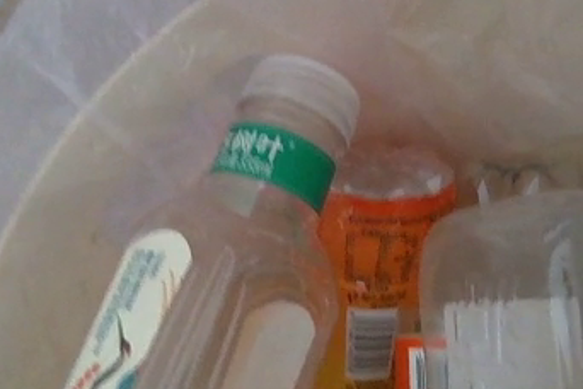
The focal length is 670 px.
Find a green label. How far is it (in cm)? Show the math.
Pixel: (266, 152)
Opposite edges: (224, 141), (331, 182)
Size in the image = √((331 - 224)² + (182 - 141)²) = 115 px
True size ≈ 3.6 cm
Depth = focal length · true size / size in the image = 670 · 3.6 / 115 = 21.0 cm
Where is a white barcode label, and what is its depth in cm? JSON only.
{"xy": [372, 326], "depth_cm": 25.2}
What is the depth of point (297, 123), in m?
0.211
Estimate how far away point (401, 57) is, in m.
0.235
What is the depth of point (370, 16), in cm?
21.9
